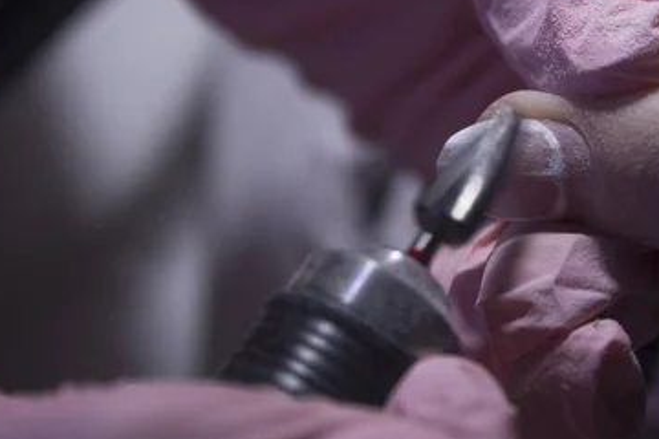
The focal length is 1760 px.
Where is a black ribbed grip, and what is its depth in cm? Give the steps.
Position in the image: (317, 353)
Edges: (246, 341), (407, 370)
Apparent span = √((407 − 246)² + (370 − 341)²) = 164 px
Real span ≈ 1.6 cm
Depth = focal length × real span ÷ apparent span = 1760 × 1.6 ÷ 164 = 17.2 cm
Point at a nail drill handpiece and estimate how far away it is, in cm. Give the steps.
Position in the image: (374, 293)
Edges: (279, 388), (517, 117)
Apparent span = √((517 − 279)² + (388 − 117)²) = 361 px
Real span ≈ 3.6 cm
Depth = focal length × real span ÷ apparent span = 1760 × 3.6 ÷ 361 = 17.6 cm
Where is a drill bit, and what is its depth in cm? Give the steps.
Position in the image: (465, 189)
Edges: (416, 258), (515, 112)
Apparent span = √((515 − 416)² + (258 − 112)²) = 176 px
Real span ≈ 1.8 cm
Depth = focal length × real span ÷ apparent span = 1760 × 1.8 ÷ 176 = 18.0 cm
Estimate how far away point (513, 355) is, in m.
0.190
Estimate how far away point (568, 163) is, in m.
0.190
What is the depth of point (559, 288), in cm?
18.7
